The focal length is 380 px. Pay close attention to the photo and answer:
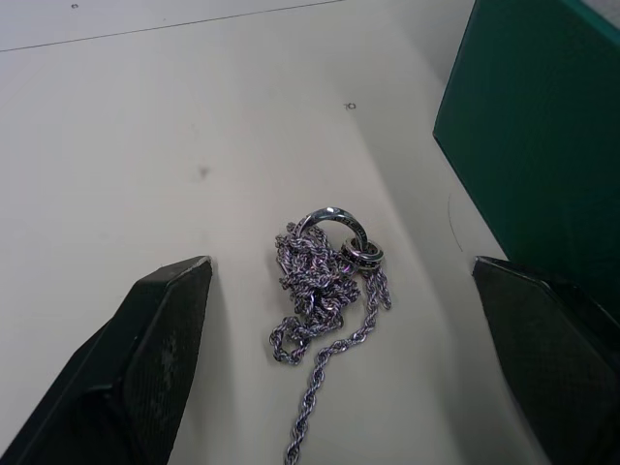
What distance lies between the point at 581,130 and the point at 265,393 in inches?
3.43

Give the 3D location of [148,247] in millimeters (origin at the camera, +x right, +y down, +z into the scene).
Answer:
(-46, 4, 110)

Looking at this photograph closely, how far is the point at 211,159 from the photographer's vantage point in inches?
5.08

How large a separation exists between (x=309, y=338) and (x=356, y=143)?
7.0cm

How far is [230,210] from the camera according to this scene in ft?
0.384

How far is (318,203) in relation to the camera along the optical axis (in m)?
0.118

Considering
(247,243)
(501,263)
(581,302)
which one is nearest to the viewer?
(581,302)

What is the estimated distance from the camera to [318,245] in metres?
0.097

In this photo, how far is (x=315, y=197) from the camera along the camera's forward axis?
0.392 feet

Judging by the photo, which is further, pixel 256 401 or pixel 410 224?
pixel 410 224

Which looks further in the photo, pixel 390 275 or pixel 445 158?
pixel 445 158

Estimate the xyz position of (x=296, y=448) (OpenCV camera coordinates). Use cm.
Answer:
(-0.3, 4.6, 8.1)

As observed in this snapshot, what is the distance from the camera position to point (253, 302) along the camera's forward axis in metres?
0.101

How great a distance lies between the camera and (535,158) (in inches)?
3.46

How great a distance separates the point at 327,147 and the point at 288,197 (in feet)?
0.083

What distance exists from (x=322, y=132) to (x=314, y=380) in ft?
0.276

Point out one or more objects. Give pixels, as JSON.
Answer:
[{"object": "bunched silver chain", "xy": [325, 281]}]

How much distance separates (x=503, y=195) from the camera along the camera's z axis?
103 millimetres
